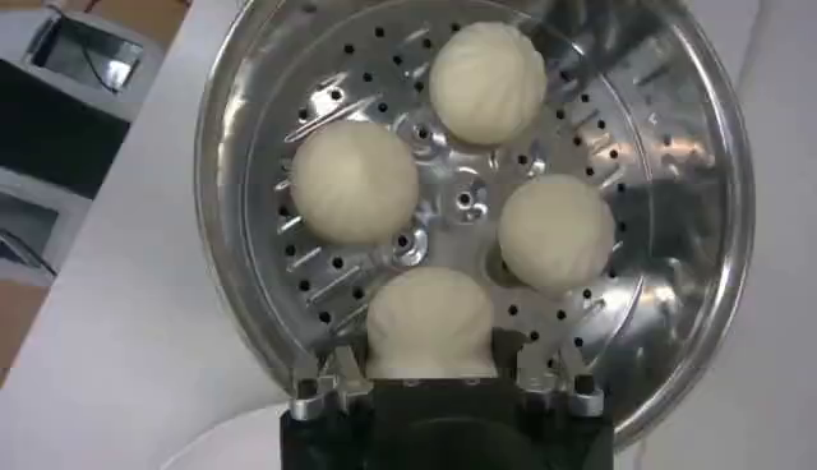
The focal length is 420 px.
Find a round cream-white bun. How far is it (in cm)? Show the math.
Position in the image: (355, 183)
Edges: (291, 182), (418, 182)
Apparent size = 418 - 291 = 127 px
Real size ≈ 7.1 cm
Depth = focal length * real size / apparent size = 420 * 7.1 / 127 = 23.5 cm
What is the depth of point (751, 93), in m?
0.483
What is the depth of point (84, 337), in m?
0.365
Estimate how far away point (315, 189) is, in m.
0.227
